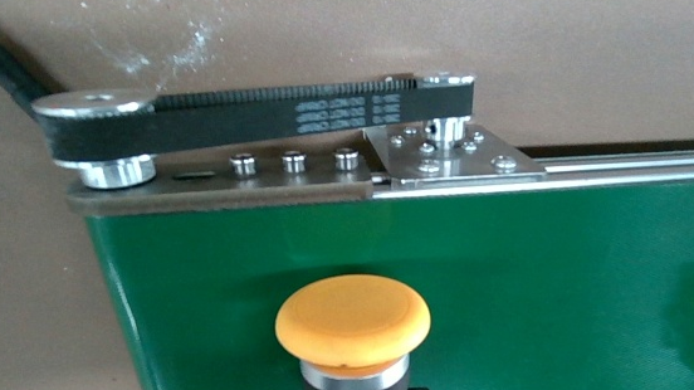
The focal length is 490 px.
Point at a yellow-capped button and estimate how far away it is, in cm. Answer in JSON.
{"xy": [345, 320], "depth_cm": 12.3}
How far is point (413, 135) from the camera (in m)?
0.165
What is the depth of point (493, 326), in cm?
17.0
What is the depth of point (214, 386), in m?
0.160
